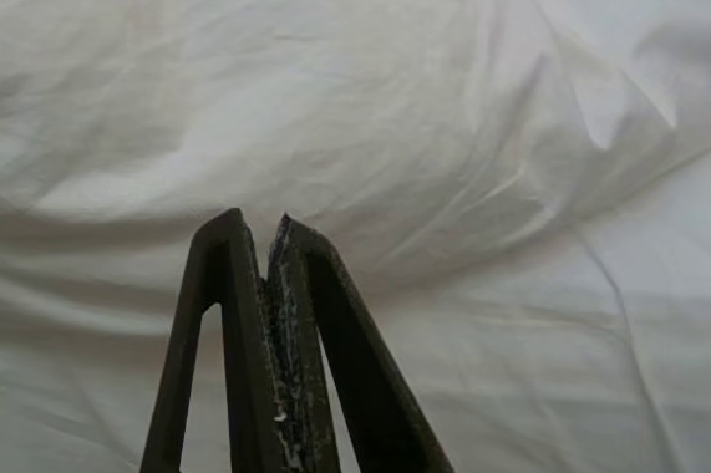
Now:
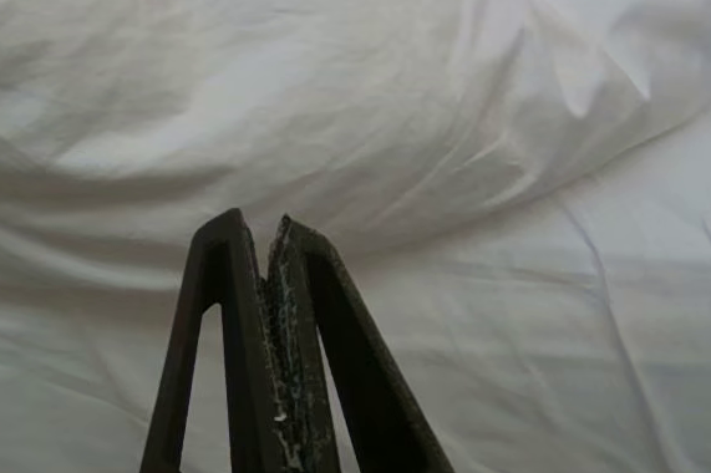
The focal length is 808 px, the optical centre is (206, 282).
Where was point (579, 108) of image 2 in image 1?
[602, 139]
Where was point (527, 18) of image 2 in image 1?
[546, 42]
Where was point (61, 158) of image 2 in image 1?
[42, 200]
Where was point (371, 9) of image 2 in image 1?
[380, 35]
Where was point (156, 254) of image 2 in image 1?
[146, 298]
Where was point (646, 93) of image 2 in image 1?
[673, 121]
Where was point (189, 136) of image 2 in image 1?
[182, 175]
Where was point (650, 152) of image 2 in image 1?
[674, 181]
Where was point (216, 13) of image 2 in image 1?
[211, 40]
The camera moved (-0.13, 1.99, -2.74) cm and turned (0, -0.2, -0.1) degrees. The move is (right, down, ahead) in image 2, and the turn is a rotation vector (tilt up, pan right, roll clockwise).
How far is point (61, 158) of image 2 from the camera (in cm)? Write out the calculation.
Match in image 1: (42, 200)
Lens distortion: small
Corrected for the turn = (42, 200) rotated by (0, 0.2, 0.1) degrees = (45, 200)
Shift in y = 200 - 158 = 42 px
Pixels from centre = 200 - 282 = -82 px
Depth = (focal length * move down - pixels from centre * move ahead) / shift = (808 * 1.99 - (-82) * (-2.74)) / 42 = (1607.92 - 224.68) / 42 = 1383.24 / 42 = 32.9 cm
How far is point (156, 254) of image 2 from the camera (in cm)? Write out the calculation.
Match in image 1: (146, 298)
Lens distortion: small
Corrected for the turn = (146, 298) rotated by (0, 0.2, 0.1) degrees = (149, 298)
Shift in y = 298 - 254 = 44 px
Pixels from centre = 298 - 282 = 16 px
Depth = (focal length * move down - pixels from centre * move ahead) / shift = (808 * 1.99 - 16 * (-2.74)) / 44 = (1607.92 - (-43.84)) / 44 = 1651.76 / 44 = 37.5 cm
